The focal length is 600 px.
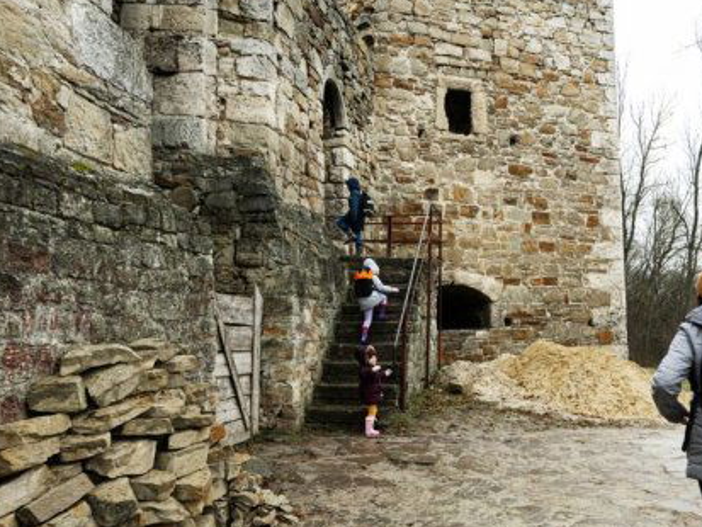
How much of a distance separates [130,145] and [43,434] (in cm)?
205

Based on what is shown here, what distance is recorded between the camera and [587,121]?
11063 mm

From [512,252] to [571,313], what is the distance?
1557mm

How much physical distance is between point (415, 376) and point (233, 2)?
206 inches

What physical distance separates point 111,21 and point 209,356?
86.7 inches

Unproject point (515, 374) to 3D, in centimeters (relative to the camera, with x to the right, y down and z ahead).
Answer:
(265, 179, 921)

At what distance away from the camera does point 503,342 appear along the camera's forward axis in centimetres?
1029

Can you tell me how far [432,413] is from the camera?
24.2 ft

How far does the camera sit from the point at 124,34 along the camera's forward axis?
4.09m

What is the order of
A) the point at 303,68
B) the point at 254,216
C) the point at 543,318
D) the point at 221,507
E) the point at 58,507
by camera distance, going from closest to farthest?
the point at 58,507 → the point at 221,507 → the point at 254,216 → the point at 303,68 → the point at 543,318

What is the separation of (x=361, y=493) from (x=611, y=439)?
3.37 metres

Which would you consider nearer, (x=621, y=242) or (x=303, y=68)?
(x=303, y=68)

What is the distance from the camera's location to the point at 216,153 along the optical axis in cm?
642

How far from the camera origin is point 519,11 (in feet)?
36.3

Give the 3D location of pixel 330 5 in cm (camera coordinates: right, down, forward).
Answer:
(-23, -351, 869)

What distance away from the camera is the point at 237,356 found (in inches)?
239

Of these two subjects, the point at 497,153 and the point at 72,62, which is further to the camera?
the point at 497,153

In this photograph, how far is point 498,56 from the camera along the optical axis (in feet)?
35.8

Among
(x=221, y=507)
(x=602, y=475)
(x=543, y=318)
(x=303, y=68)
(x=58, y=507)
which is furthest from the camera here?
(x=543, y=318)

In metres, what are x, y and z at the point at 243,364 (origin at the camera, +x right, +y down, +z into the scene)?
(-1.07, 1.05, 6.13)

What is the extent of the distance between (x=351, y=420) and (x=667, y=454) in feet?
10.6

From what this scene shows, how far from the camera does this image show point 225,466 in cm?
376

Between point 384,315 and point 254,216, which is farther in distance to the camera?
point 384,315
